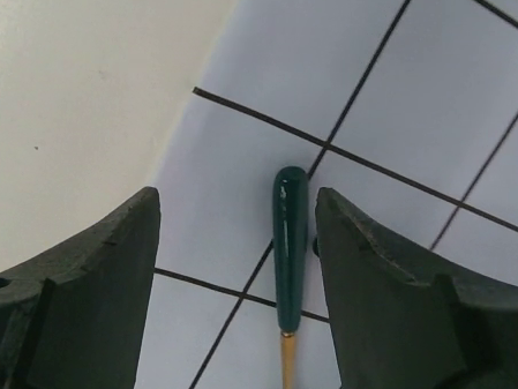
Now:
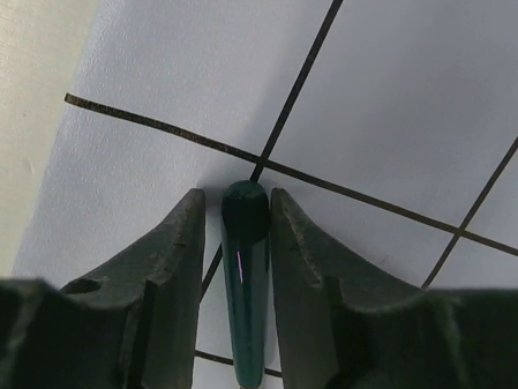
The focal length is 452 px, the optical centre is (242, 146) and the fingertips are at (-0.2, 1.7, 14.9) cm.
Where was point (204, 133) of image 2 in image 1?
[288, 122]
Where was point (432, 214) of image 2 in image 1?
[441, 189]
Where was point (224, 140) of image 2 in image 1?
[301, 127]
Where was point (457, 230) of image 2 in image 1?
[459, 202]
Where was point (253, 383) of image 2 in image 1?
[291, 328]
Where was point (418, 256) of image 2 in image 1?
[427, 221]
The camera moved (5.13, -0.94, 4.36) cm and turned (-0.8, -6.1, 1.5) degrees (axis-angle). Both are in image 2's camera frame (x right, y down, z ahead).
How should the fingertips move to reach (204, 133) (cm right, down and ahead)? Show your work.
Same point in image 1: (288, 122)
Lens distortion: small
Corrected for the turn = (288, 122) rotated by (0.8, 6.1, -1.5) degrees = (337, 113)
Disparity in x = 337 - 204 = 133 px
Pixels from centre = 337 - 242 = 95 px
Depth = (focal length × move right - pixels from centre × move ahead) / disparity = (452 × 5.13 - 95 × 4.36) / 133 = (2318.76 - 414.2) / 133 = 1904.56 / 133 = 14.3 cm
Right of the camera = (x - centre x) × depth / focal length = (204 - 242) × 14.3 / 452 = -1.2 cm
Down from the camera = (y - centre y) × depth / focal length = (133 - 146) × 14.3 / 452 = -0.4 cm
From the fingertips = (right, down, depth) - fingertips = (-1.2, -0.4, 14.3) - (-0.2, 1.7, 14.9) = (-1.0, -2.1, -0.6) cm
Between the fingers? maybe
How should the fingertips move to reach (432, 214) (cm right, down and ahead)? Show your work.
Same point in image 1: (441, 189)
Lens distortion: small
Corrected for the turn = (441, 189) rotated by (0.8, 6.1, -1.5) degrees = (502, 179)
Disparity in x = 502 - 432 = 70 px
Pixels from centre = 502 - 242 = 260 px
Depth = (focal length × move right - pixels from centre × move ahead) / disparity = (452 × 5.13 - 260 × 4.36) / 70 = (2318.76 - 1133.6) / 70 = 1185.16 / 70 = 16.9 cm
Right of the camera = (x - centre x) × depth / focal length = (432 - 242) × 16.9 / 452 = 7.1 cm
Down from the camera = (y - centre y) × depth / focal length = (214 - 146) × 16.9 / 452 = 2.5 cm
From the fingertips = (right, down, depth) - fingertips = (7.1, 2.5, 16.9) - (-0.2, 1.7, 14.9) = (7.3, 0.8, 2.0) cm
Between the fingers? no
